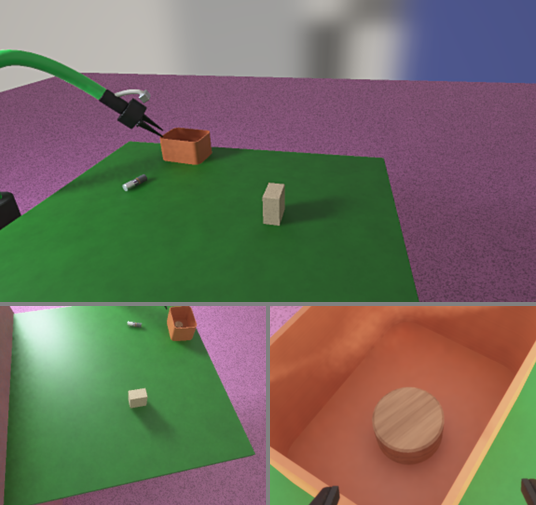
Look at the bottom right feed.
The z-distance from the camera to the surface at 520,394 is 23.4cm.
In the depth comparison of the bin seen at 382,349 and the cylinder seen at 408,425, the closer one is the cylinder.
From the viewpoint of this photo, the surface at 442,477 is 20.8cm away.
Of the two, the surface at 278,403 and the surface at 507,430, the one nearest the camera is the surface at 278,403.
